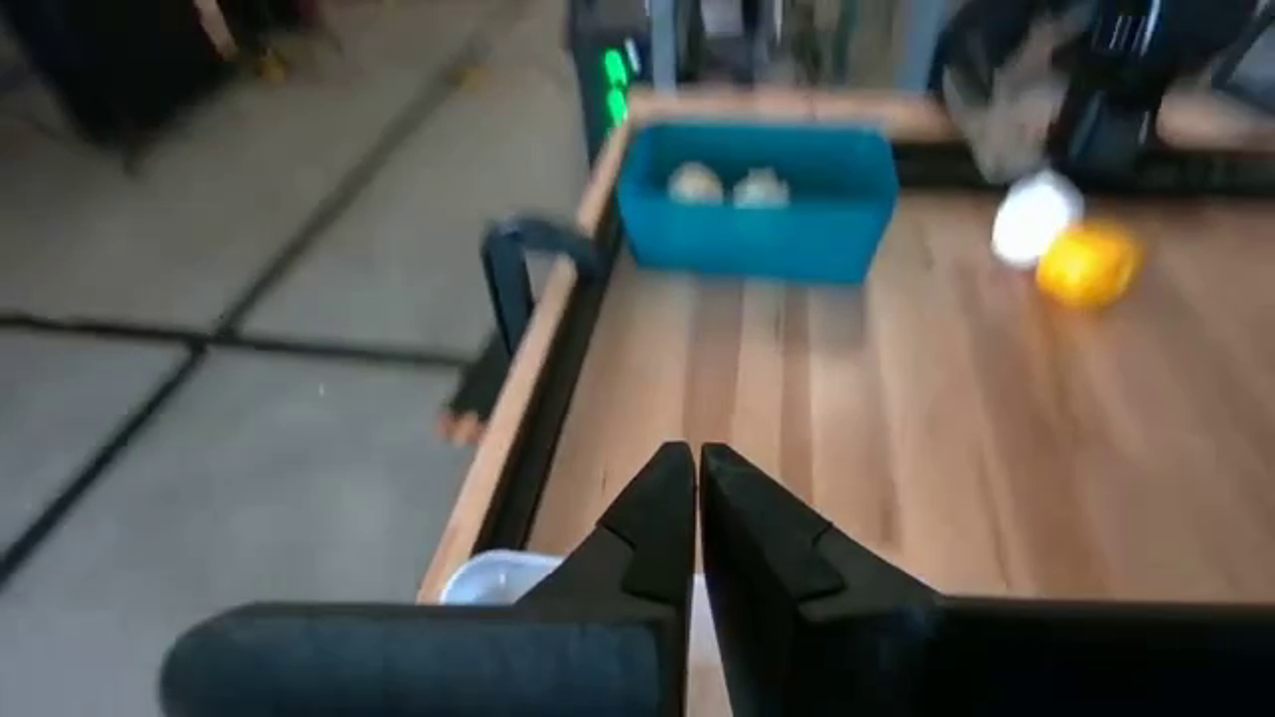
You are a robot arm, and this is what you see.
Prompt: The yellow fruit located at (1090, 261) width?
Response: Approximately 2.1 inches

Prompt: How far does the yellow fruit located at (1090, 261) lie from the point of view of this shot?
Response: Approximately 15.8 inches

